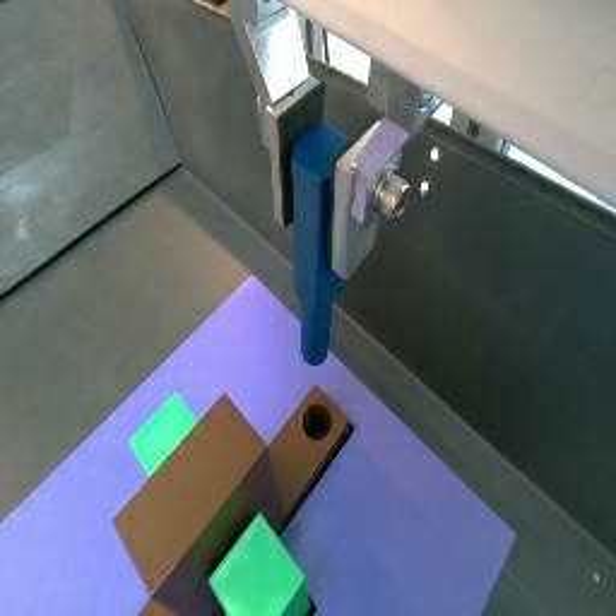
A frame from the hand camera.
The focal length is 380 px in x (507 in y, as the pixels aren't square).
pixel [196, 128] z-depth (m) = 0.441
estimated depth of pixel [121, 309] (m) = 0.380
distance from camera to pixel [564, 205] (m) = 0.212
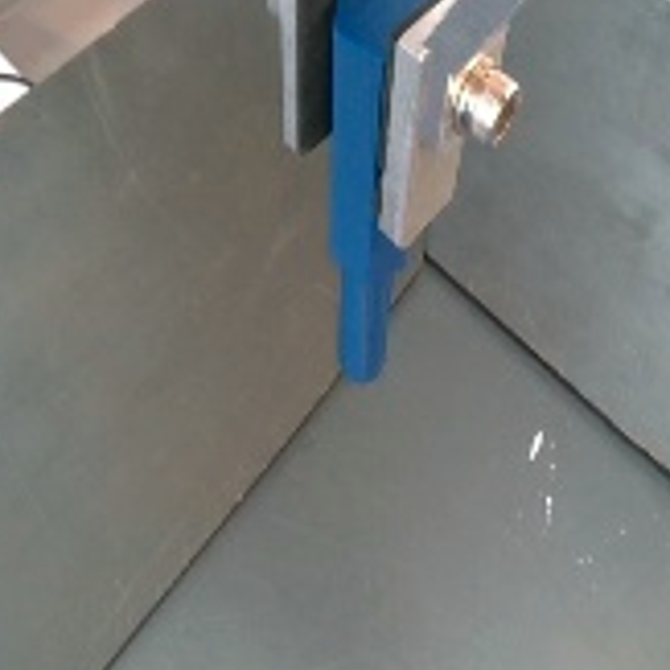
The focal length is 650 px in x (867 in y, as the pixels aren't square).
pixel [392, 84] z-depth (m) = 0.126
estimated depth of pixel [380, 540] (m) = 0.388
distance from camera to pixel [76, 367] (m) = 0.333
